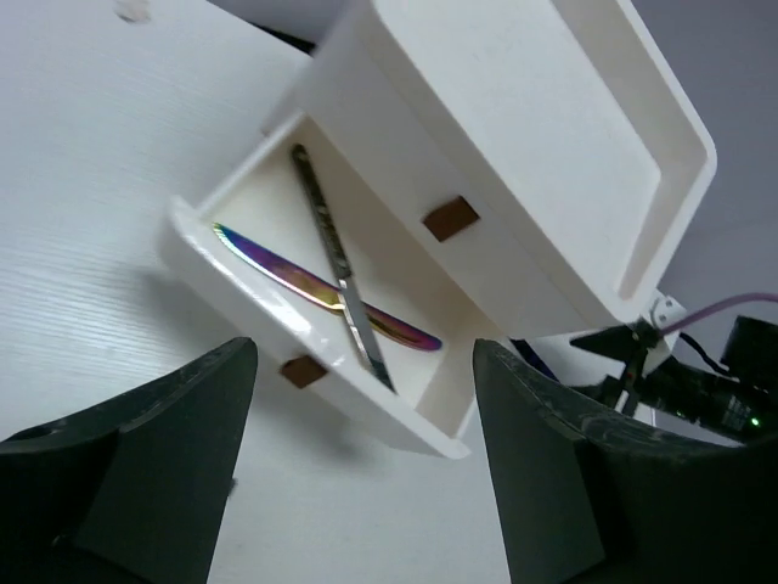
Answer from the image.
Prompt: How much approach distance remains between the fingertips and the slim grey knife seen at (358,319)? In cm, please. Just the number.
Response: 15

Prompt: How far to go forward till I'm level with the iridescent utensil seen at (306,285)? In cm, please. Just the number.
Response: 16

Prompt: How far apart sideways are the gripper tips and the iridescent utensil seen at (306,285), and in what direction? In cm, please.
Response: left: 5

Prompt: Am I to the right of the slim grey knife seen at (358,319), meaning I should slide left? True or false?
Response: true

